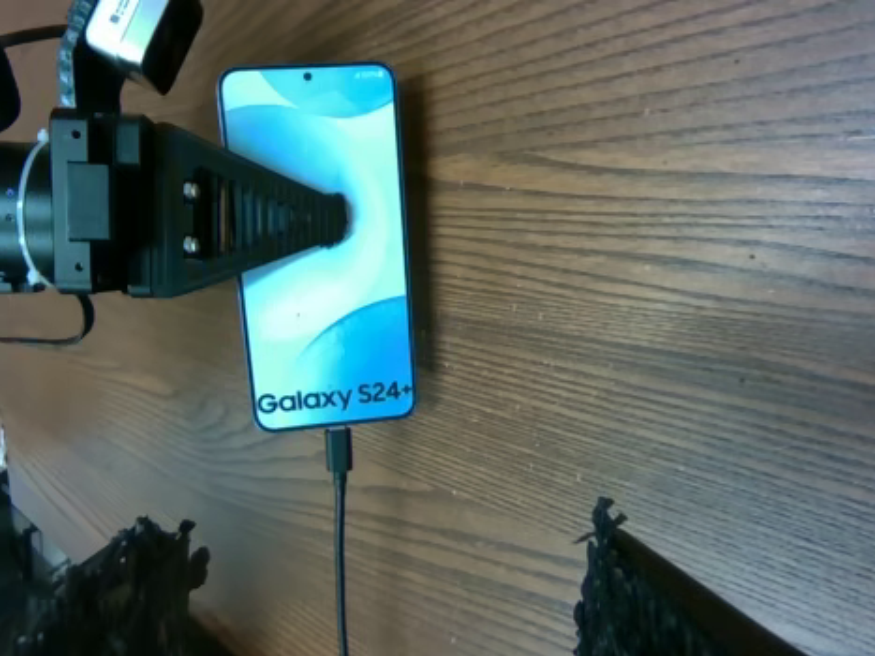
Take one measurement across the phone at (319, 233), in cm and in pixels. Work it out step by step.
Real size ≈ 15.3 cm
Edge pixels: (304, 65), (337, 424)
Apparent size = sqrt((337 - 304)^2 + (424 - 65)^2) = 361 px
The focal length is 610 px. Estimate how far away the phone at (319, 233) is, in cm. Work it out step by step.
Distance from the camera = focal length * real size / apparent size = 610 * 15.3 / 361 = 25.9 cm
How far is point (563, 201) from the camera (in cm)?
24.4
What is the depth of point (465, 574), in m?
0.306
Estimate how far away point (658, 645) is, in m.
0.072
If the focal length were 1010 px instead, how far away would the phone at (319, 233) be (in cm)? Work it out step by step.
Distance from the camera = focal length * real size / apparent size = 1010 * 15.3 / 361 = 42.8 cm
